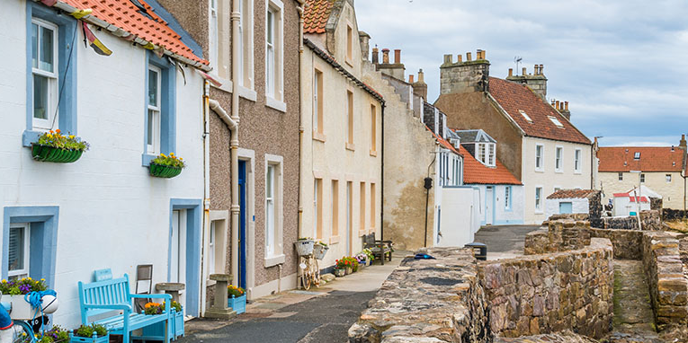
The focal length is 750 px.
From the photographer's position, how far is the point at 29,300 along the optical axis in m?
7.26

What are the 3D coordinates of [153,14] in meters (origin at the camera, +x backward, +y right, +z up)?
(-11.18, -2.79, 2.31)

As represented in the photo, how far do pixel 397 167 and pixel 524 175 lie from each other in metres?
19.9

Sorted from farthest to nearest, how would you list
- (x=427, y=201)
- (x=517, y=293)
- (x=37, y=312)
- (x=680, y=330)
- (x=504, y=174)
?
(x=504, y=174)
(x=427, y=201)
(x=680, y=330)
(x=517, y=293)
(x=37, y=312)

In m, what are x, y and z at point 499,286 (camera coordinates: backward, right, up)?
(-10.62, 2.22, -1.65)

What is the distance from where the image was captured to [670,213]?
61.9 metres

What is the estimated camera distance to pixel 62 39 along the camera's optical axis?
8536 millimetres

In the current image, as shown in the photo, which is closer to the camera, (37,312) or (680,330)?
(37,312)

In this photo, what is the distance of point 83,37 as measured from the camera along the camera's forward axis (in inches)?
343

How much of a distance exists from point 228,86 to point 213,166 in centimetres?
145

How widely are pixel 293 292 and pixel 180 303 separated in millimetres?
5538

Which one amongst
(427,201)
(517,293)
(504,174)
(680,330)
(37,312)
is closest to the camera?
(37,312)

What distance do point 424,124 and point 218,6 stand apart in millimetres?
16328

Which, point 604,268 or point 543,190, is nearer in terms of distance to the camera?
point 604,268

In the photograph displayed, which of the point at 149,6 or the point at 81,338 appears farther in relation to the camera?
the point at 149,6

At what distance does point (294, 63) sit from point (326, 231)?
16.4 ft

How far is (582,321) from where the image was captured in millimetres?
13064

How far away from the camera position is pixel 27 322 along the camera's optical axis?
7.57 meters

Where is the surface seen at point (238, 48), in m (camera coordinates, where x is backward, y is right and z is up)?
(-13.40, -1.86, 2.19)

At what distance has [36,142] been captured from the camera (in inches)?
304

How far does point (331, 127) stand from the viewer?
20001mm

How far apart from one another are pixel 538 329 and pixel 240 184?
19.3ft

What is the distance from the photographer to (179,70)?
11031 millimetres
